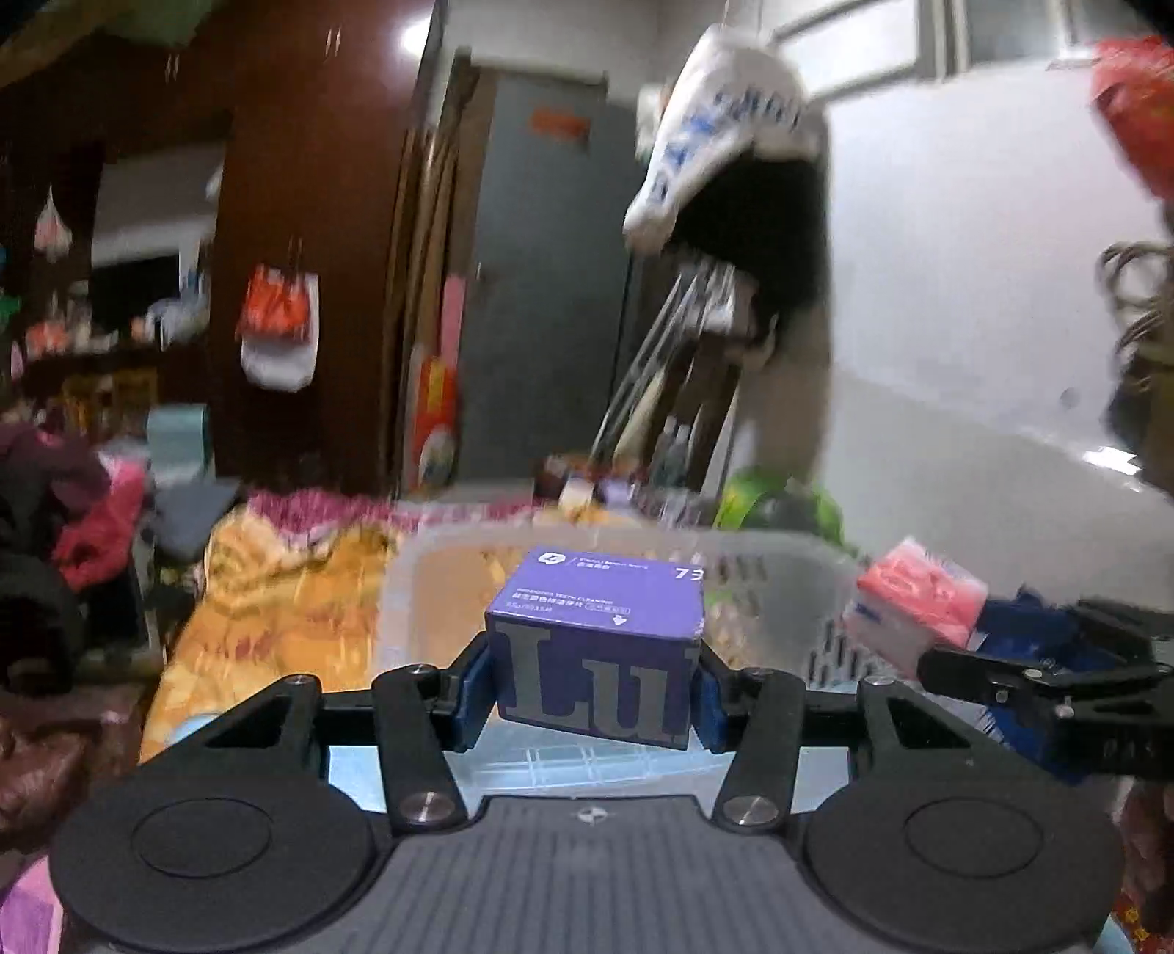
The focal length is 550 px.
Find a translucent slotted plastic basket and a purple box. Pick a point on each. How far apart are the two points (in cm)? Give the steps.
Translucent slotted plastic basket: at (776, 591), depth ≈ 34.0 cm
Purple box: at (593, 637), depth ≈ 12.3 cm
Offset across the image ≈ 12.3 cm
Depth offset = 34.0 - 12.3 = 21.7 cm
Straight-line distance = √(offset across the image² + depth offset²) = √(12.3² + 21.7²) = 24.9 cm
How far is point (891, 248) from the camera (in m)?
0.885
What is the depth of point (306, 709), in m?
0.081
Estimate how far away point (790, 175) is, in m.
1.044
